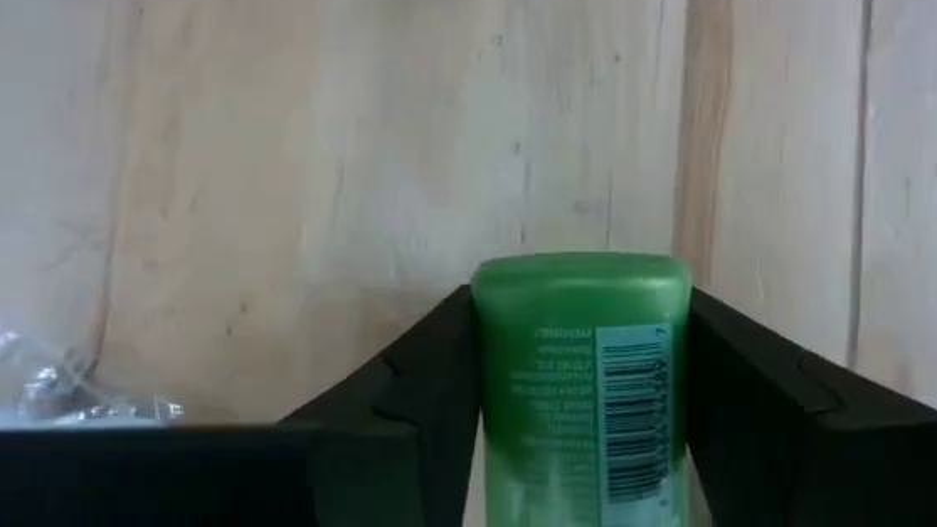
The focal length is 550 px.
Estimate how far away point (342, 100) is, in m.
0.13
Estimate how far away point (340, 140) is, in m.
0.13
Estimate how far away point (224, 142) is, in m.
0.13
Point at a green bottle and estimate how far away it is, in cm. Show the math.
Position in the image: (581, 310)
Endpoints: (483, 389), (683, 389)
Apparent size = 683 − 483 = 200 px
Real size ≈ 3.2 cm
Distance from the camera = focal length × real size / apparent size = 550 × 3.2 / 200 = 8.8 cm
